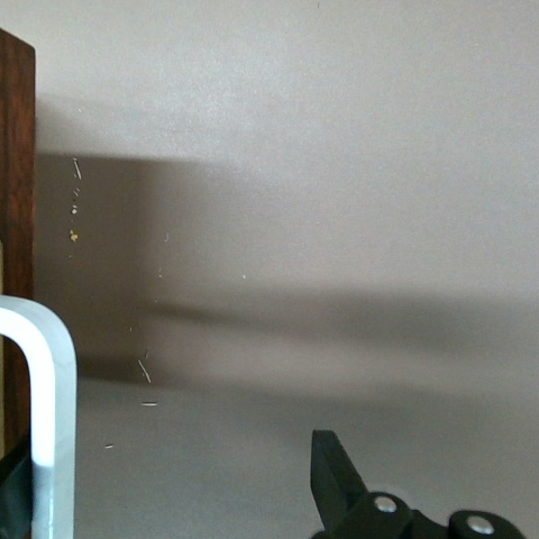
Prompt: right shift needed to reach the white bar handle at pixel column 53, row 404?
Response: No.

